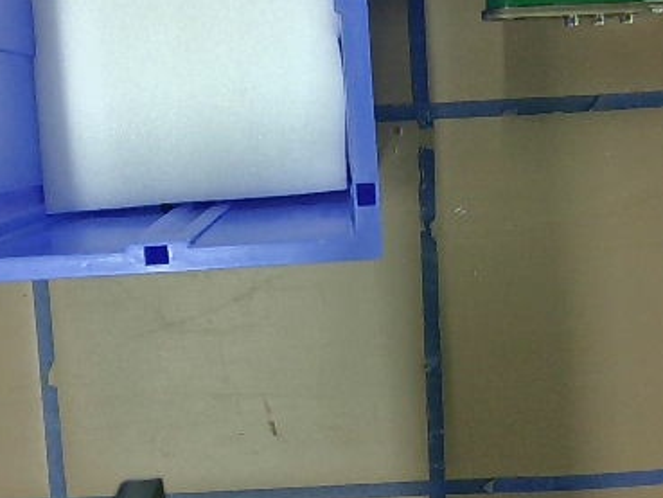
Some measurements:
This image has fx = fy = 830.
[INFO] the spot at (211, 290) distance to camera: 51.9 centimeters
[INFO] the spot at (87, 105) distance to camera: 46.3 centimeters
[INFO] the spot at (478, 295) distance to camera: 51.4 centimeters
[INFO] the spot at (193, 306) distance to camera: 52.1 centimeters
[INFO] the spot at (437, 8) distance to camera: 48.4 centimeters
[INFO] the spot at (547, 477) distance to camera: 53.4 centimeters
